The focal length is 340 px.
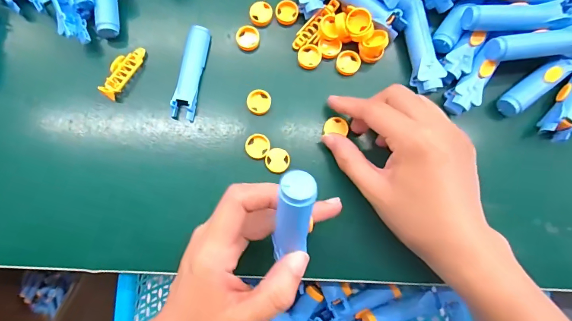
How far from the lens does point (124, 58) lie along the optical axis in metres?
0.268

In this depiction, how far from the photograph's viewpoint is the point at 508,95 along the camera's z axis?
0.273 metres

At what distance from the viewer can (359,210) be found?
28.6 centimetres

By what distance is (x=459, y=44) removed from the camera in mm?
272

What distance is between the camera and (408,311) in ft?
1.128

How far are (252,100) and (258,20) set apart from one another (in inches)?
2.79

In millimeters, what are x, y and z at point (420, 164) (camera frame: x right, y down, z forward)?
(81, 2, 208)

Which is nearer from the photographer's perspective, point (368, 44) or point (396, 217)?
point (396, 217)

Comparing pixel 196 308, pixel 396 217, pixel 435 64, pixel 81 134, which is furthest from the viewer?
pixel 81 134

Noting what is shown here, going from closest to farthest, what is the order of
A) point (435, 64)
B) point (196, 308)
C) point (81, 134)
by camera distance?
1. point (196, 308)
2. point (435, 64)
3. point (81, 134)

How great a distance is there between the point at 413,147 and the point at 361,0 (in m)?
0.133

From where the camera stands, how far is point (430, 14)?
0.921 ft

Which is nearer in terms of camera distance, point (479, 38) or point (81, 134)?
point (479, 38)

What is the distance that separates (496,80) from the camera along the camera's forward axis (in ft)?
0.963

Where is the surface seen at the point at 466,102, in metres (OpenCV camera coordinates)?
(0.138, -0.045, 0.264)

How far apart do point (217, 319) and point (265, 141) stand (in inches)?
5.22

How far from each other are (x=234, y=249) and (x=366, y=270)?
13.2 cm

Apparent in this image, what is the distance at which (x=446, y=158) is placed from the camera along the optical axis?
0.206 m

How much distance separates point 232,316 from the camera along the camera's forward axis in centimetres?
18.4

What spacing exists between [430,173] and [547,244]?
5.56 inches

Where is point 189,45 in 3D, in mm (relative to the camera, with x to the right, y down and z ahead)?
(-78, -94, 266)

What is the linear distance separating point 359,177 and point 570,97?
18.1cm

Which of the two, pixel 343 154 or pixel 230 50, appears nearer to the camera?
pixel 343 154
